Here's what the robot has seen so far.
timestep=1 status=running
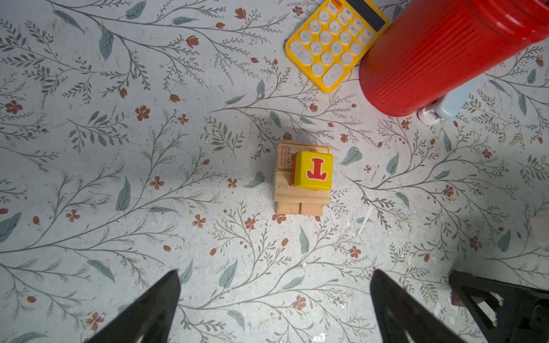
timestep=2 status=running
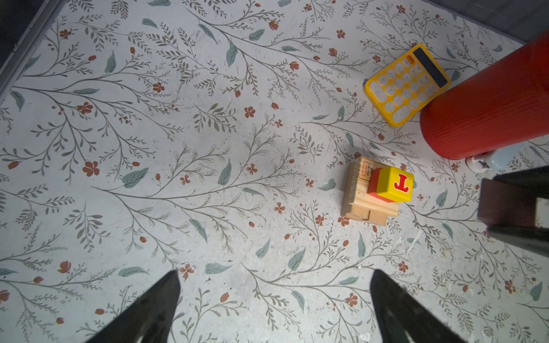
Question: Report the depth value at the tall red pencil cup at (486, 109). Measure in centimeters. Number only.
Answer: 23.8

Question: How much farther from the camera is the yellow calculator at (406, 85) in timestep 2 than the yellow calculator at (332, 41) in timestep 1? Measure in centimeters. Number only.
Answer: 5.7

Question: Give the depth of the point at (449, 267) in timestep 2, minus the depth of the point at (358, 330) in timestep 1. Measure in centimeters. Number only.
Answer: 5.3

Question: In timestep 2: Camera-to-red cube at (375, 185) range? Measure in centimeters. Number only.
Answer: 23.0

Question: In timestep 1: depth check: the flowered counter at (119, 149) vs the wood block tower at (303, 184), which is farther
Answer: flowered counter

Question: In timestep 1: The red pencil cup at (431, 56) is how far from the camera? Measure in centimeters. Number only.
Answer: 18.4

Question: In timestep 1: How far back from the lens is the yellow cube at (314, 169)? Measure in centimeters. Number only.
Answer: 16.7

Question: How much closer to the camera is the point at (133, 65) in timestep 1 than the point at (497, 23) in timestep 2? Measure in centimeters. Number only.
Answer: 18.2

